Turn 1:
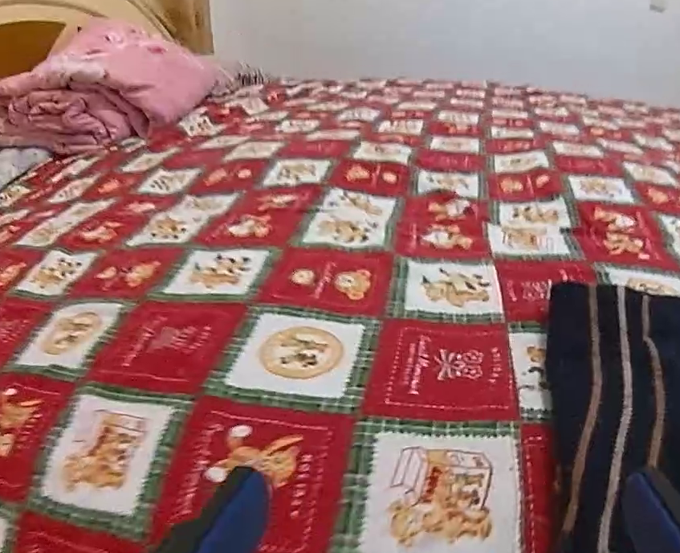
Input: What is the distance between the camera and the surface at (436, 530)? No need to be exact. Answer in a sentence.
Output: The distance from the camera to the surface at (436, 530) is 193 millimeters.
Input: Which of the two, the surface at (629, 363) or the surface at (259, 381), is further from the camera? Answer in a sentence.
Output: Measured from the camera, the farther of the surface at (629, 363) and the surface at (259, 381) is the surface at (259, 381).
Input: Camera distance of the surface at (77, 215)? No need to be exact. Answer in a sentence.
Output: Measured from the camera, the surface at (77, 215) is 579 millimeters away.
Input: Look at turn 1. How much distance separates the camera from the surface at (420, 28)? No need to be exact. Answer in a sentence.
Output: The surface at (420, 28) has a depth from the camera of 1995 millimeters.
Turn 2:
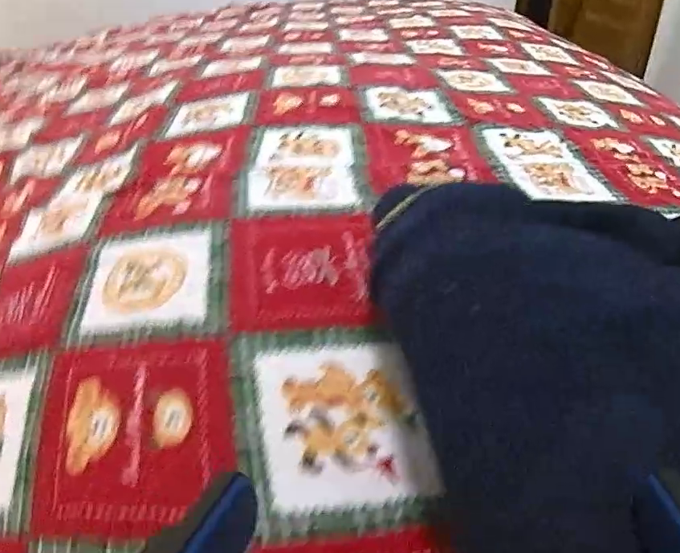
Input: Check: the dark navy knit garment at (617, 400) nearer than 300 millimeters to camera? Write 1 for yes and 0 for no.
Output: 1
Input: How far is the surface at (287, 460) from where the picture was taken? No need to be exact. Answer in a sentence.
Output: The surface at (287, 460) lies at roughly 175 millimeters from the camera.
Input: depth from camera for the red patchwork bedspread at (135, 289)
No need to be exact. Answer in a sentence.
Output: Seen from the camera, the red patchwork bedspread at (135, 289) lies at a depth of 254 millimeters.
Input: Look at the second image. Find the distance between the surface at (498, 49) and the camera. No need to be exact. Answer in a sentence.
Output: Seen from the camera, the surface at (498, 49) lies at a depth of 691 millimeters.
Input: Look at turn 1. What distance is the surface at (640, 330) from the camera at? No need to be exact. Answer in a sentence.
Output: Looking through the camera, the surface at (640, 330) is about 255 millimeters away.
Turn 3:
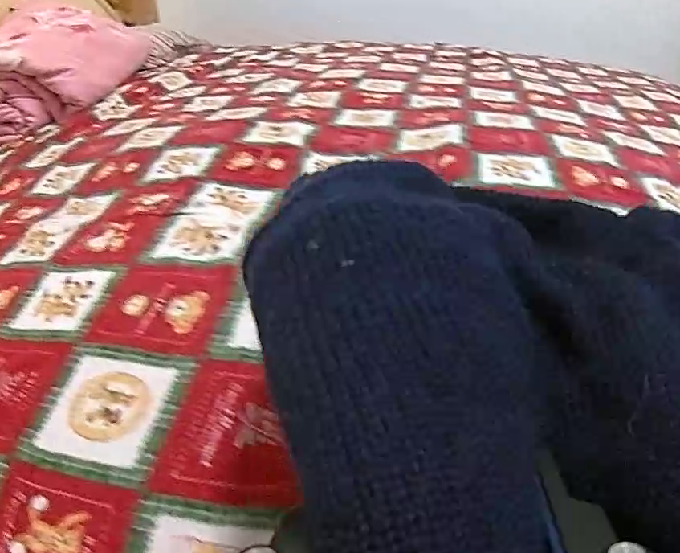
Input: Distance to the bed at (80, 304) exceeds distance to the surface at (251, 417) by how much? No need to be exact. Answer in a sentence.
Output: The extra depth of the bed at (80, 304) over the surface at (251, 417) is 87 millimeters.
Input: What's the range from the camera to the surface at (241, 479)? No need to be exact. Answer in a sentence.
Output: In this image, the depth of the surface at (241, 479) is roughly 220 millimeters.
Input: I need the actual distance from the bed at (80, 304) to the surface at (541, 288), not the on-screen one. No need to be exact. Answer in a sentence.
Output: The estimated distance from the surface at (541, 288) to the bed at (80, 304) is 332 millimeters.
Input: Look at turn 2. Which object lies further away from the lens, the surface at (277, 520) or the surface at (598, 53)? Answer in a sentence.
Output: Measured from the camera, the farther of the surface at (277, 520) and the surface at (598, 53) is the surface at (598, 53).
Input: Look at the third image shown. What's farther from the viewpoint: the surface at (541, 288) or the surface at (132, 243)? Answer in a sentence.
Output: Between the surface at (541, 288) and the surface at (132, 243), the object deeper in the scene is the surface at (132, 243).
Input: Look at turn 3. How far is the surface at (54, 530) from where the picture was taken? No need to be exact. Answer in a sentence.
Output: The estimated depth of the surface at (54, 530) from the camera is 194 millimeters.
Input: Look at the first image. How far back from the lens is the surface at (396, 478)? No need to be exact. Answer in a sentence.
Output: Judging by eye, the surface at (396, 478) is 221 millimeters from the camera.
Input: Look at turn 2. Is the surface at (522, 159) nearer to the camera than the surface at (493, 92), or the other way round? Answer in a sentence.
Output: Between the surface at (493, 92) and the surface at (522, 159), the lens is nearest to the surface at (522, 159).
